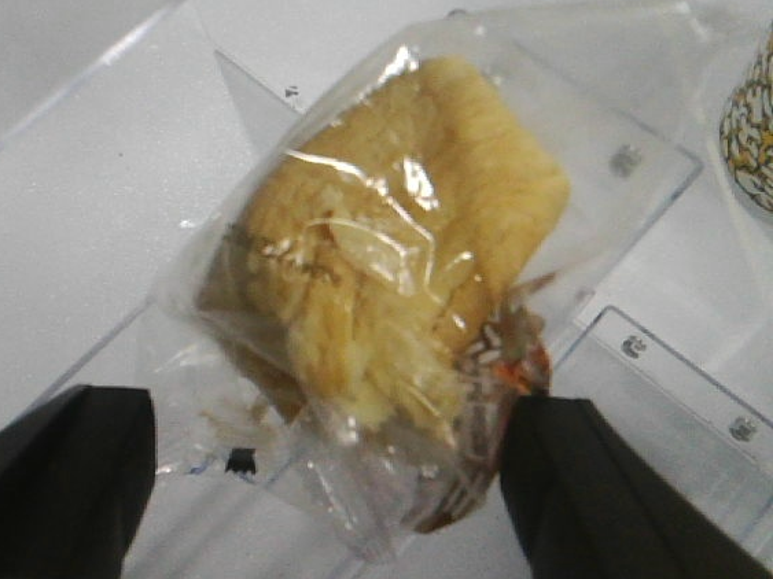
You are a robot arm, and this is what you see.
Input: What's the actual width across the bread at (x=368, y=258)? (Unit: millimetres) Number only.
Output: 52
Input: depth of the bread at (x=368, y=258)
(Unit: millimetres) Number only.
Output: 118
